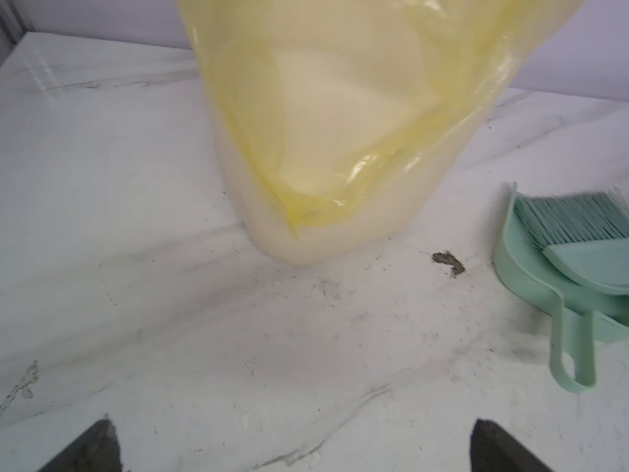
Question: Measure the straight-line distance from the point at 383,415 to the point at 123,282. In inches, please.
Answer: Best guess: 9.4 inches.

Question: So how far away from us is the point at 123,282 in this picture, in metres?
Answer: The point at 123,282 sits about 0.298 metres away.

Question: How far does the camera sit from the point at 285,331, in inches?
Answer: The camera is 11.5 inches from the point at 285,331.

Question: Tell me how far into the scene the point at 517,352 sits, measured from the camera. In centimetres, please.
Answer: Approximately 30.9 centimetres.

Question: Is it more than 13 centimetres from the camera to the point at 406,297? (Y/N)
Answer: Y

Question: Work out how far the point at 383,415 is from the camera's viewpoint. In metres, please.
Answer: The point at 383,415 sits about 0.268 metres away.

